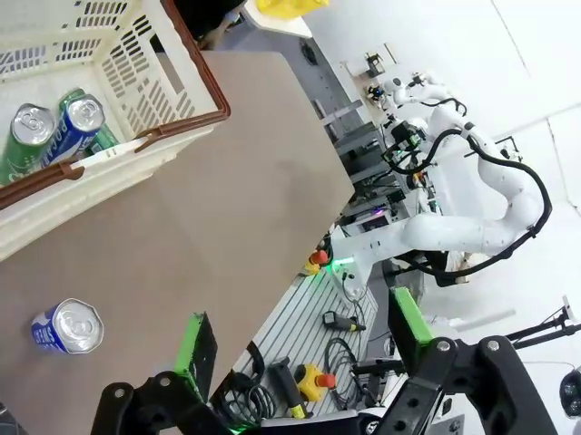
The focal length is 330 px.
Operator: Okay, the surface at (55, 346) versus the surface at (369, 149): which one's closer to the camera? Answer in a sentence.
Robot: Between the surface at (55, 346) and the surface at (369, 149), the one more in the foreground is the surface at (55, 346).
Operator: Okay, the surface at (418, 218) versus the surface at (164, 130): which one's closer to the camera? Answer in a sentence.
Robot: Between the surface at (418, 218) and the surface at (164, 130), the one more in the foreground is the surface at (164, 130).
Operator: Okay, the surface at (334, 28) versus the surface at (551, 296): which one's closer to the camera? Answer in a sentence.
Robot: Between the surface at (334, 28) and the surface at (551, 296), the one more in the foreground is the surface at (551, 296).
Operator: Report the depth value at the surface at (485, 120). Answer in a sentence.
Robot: Looking through the camera, the surface at (485, 120) is about 3.68 metres away.
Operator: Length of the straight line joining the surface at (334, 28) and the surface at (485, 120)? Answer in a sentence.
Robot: The actual distance between the surface at (334, 28) and the surface at (485, 120) is close to 2.38 metres.
